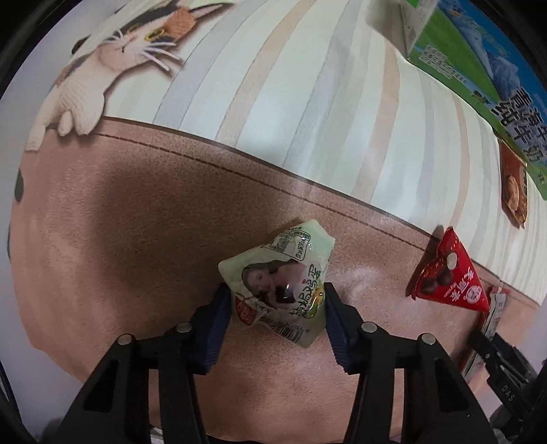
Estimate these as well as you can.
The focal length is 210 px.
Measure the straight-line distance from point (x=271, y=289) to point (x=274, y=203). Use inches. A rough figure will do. 2 inches or so.
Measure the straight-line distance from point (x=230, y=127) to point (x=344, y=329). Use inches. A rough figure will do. 5 inches or so.
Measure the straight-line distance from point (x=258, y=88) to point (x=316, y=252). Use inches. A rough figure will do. 4 inches or so.
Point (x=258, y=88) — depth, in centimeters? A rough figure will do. It's 12 centimeters away.
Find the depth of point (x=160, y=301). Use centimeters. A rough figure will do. 12 centimeters from the camera.
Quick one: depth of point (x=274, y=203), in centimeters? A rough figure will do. Maybe 12 centimeters.
